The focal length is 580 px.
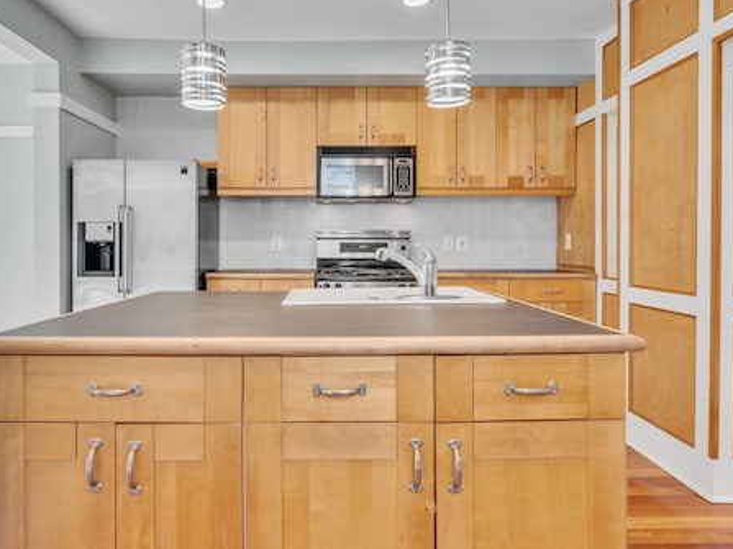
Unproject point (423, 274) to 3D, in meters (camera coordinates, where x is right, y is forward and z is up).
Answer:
(0.22, 2.23, 0.00)

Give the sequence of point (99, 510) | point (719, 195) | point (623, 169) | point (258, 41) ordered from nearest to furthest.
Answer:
point (99, 510), point (719, 195), point (623, 169), point (258, 41)

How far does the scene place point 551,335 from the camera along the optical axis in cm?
142

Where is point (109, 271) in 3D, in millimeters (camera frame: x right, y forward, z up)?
(-1742, 3795, 24)

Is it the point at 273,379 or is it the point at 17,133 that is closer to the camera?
the point at 273,379

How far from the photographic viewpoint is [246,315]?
1735mm

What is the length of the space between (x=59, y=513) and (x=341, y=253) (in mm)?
3360

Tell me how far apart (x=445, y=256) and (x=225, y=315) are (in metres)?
3.23

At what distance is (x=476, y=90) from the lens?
4.35m

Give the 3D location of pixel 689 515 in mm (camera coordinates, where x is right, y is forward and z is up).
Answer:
(1329, 2504, -992)

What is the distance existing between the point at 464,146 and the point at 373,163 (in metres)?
0.71

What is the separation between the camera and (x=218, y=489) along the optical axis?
53.2 inches

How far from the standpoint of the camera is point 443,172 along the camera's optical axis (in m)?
4.36

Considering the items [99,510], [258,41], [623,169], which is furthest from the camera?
[258,41]

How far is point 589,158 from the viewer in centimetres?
421

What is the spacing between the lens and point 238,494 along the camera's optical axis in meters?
1.36

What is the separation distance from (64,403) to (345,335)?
68 centimetres

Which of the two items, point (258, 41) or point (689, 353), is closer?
point (689, 353)

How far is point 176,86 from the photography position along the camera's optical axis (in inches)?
170

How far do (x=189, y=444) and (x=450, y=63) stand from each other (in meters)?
1.49

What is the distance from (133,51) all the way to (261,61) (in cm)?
90

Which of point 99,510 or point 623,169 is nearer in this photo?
point 99,510

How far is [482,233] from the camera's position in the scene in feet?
15.7
